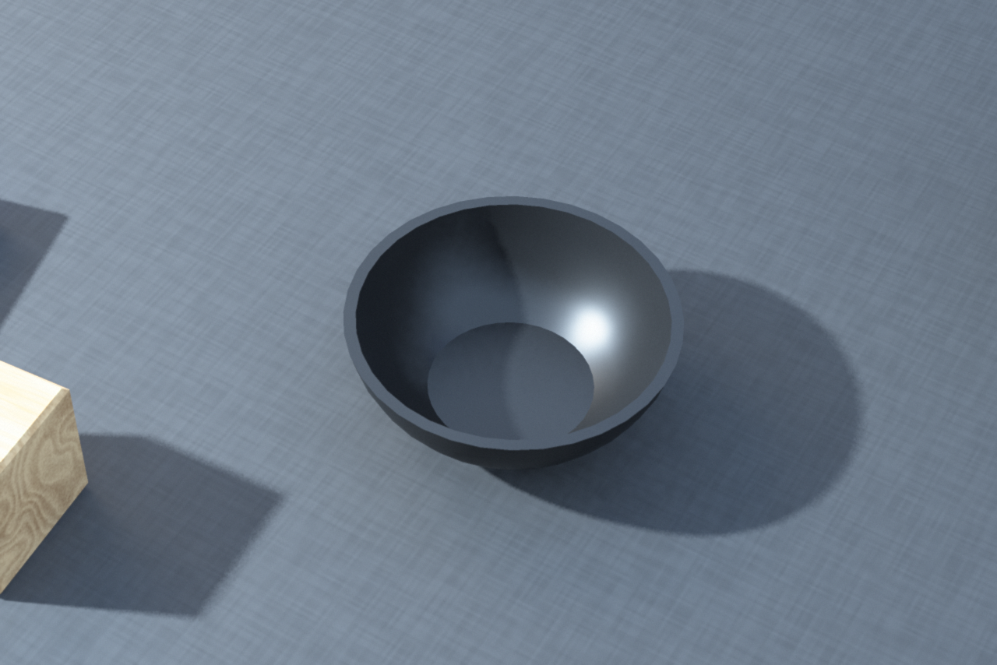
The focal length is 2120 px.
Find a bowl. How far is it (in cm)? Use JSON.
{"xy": [512, 330], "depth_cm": 54.9}
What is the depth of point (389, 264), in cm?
53.4
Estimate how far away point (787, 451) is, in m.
0.530
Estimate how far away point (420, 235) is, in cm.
53.9
